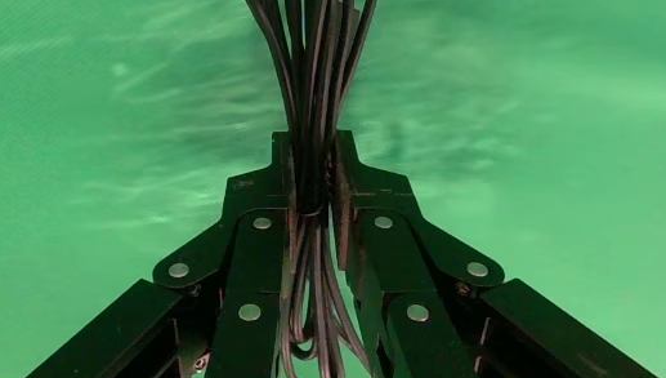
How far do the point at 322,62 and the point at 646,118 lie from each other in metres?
0.118

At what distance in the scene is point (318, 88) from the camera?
140 millimetres

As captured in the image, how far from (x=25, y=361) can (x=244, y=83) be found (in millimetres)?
122

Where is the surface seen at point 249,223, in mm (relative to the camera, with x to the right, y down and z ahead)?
(-17, 7, 111)

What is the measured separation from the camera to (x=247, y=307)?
8.9 cm

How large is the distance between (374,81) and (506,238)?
0.236ft

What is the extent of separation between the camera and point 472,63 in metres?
0.176

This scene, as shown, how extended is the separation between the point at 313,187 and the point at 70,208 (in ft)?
0.272

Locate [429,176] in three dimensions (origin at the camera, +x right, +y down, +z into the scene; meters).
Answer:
(0.031, -0.004, 0.187)

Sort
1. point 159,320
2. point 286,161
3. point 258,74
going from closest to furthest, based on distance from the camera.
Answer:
point 159,320 → point 286,161 → point 258,74

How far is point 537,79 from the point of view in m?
0.181

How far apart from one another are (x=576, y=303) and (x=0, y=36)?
0.689 ft

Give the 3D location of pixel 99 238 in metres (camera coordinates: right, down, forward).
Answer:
(-0.075, 0.016, 0.176)

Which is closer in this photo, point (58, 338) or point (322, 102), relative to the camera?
point (322, 102)

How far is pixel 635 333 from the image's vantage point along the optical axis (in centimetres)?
22.0

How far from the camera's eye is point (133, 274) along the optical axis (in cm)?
18.2

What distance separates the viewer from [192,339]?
0.322ft

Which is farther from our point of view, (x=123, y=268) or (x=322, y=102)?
(x=123, y=268)

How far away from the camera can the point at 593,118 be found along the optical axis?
7.43 inches

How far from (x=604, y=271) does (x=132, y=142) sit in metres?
0.168

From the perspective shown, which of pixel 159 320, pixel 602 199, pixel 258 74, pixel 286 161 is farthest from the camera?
pixel 602 199

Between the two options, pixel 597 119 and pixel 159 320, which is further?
pixel 597 119

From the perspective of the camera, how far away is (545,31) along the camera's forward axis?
0.579 ft
